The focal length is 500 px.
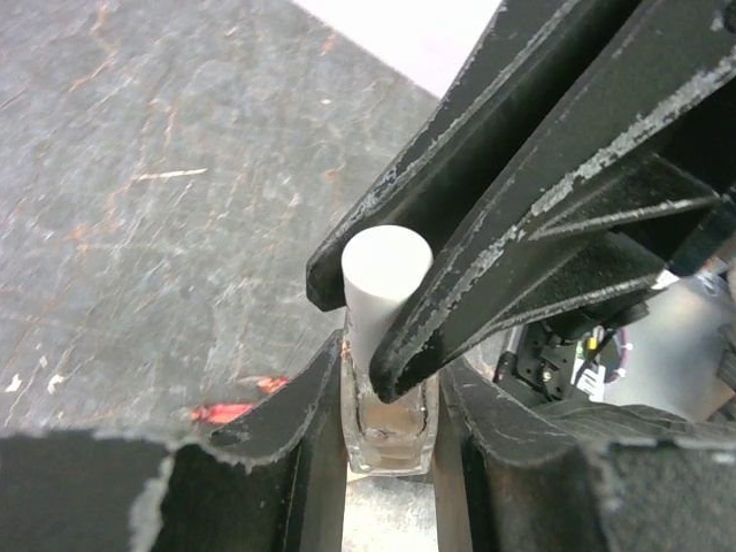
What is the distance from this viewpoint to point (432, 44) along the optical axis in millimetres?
722

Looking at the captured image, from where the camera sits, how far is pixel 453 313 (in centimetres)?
8.2

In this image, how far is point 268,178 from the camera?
21.43 inches

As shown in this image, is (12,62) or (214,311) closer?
(214,311)

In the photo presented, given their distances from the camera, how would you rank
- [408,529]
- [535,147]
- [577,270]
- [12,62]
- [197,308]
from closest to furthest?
[535,147] → [577,270] → [408,529] → [197,308] → [12,62]

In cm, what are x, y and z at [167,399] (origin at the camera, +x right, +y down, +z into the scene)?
(-15.7, 9.7, 39.9)

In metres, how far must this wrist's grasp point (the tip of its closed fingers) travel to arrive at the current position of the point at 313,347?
0.323

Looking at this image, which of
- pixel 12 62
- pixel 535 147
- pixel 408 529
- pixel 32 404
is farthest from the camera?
pixel 12 62

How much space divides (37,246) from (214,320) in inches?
6.01

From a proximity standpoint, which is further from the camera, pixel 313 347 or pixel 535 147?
pixel 313 347

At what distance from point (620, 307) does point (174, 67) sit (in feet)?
1.788

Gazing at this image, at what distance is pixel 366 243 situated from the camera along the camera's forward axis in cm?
8.6

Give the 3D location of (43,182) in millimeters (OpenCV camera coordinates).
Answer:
(-285, -82, 451)

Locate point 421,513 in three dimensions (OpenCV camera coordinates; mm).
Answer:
(46, 203, 422)

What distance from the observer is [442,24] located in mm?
698

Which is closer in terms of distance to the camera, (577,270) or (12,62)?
(577,270)

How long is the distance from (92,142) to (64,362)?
22.3cm

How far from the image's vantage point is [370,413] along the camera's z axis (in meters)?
0.109

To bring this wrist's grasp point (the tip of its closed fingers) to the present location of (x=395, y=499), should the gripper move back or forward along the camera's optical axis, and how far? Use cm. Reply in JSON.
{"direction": "forward", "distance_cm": 27.1}

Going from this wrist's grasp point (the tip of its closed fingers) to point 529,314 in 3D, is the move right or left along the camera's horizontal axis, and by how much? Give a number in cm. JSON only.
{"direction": "right", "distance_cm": 2.6}

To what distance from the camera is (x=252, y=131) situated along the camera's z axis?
22.41 inches

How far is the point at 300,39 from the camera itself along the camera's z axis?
686mm

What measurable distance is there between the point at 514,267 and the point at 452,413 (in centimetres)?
2.9

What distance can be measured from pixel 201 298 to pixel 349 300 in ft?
1.278

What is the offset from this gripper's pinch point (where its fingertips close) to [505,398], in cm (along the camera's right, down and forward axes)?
(1.9, 0.4, -5.6)

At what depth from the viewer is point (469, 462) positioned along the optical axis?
7.1 cm

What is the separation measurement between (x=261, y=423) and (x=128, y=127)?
0.515 metres
